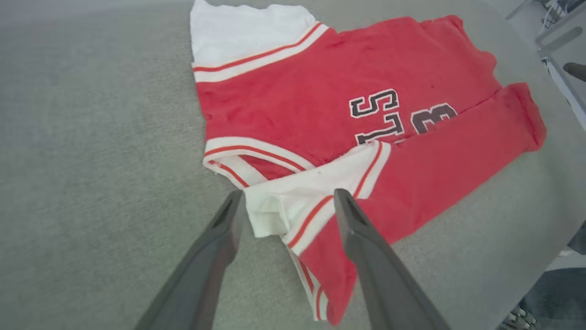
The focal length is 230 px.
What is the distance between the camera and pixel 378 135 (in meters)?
0.24

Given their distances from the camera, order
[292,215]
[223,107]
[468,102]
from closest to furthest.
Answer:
[292,215] < [223,107] < [468,102]

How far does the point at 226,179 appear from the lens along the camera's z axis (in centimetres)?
19.6

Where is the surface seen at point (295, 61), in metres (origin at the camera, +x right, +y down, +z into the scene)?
(0.004, -0.108, 0.250)

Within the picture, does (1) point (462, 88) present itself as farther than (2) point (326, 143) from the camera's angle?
Yes

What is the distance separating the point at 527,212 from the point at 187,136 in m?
0.46

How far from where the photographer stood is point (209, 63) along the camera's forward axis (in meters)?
0.23

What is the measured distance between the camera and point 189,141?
20.0 cm

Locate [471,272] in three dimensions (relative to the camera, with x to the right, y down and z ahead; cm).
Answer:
(20.5, 13.1, 24.8)

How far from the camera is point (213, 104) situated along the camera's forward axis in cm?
21.4

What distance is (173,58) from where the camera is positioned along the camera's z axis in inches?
9.13

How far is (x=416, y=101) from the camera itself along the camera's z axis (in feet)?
0.90

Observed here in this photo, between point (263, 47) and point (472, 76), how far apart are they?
1.019 ft

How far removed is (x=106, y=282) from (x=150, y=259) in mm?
31

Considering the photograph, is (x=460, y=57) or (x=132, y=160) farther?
(x=460, y=57)

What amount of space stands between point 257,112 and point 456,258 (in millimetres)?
271

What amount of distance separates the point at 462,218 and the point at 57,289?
385 mm

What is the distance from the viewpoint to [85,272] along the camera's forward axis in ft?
0.49

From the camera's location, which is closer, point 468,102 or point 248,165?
point 248,165

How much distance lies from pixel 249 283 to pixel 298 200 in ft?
0.25

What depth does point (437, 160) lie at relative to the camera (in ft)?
0.80

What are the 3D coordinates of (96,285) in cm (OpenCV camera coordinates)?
(-13.7, 9.0, 14.9)

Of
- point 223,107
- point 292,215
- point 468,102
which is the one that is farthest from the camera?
point 468,102
